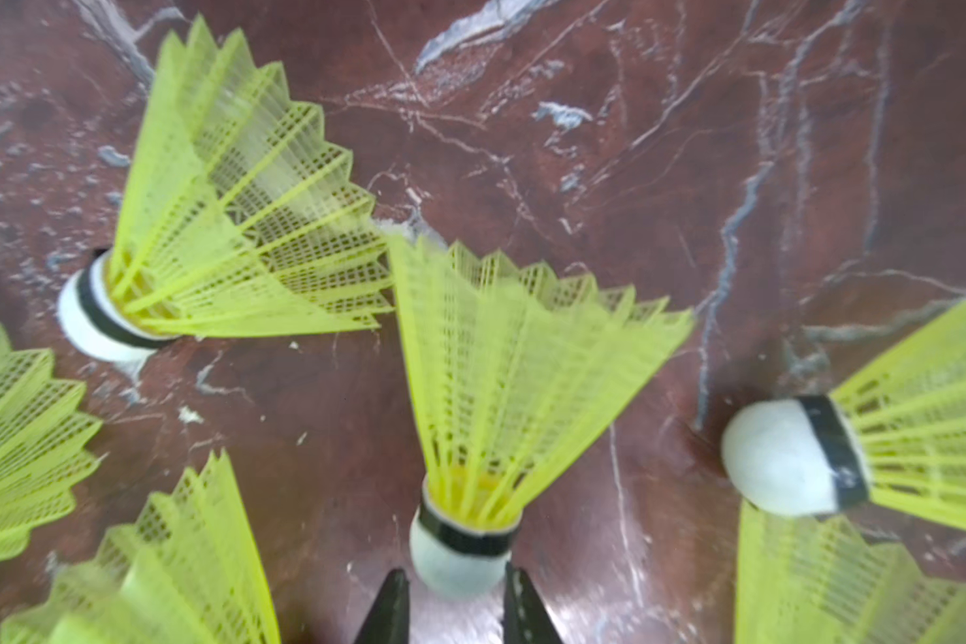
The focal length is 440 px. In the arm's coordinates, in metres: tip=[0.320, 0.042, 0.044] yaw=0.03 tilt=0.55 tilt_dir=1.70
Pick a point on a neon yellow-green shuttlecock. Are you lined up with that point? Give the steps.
Neon yellow-green shuttlecock: at (955, 432)
Where the gripper would land: (463, 540)
Offset right in the image ≈ 0.102 m
Offset up in the image ≈ 0.034 m
Image right, in the arm's axes = (cos(yaw), sin(yaw)) = (cos(0.03), sin(0.03)) = (1.000, 0.030)
Image up, in the arm's axes = (-sin(yaw), cos(yaw)) = (-0.030, 1.000)
Move = offset right · image right + offset up · image up = 0.102 · (1.000, 0.030) + 0.034 · (-0.030, 1.000) = (0.101, 0.037) m
Target = tip + move = (0.320, 0.042) + (0.101, 0.037) = (0.421, 0.079) m
Length of the move = √(0.101² + 0.037²) = 0.108 m
Lined up (within 0.02 m)? 0.108 ≥ 0.02, so no
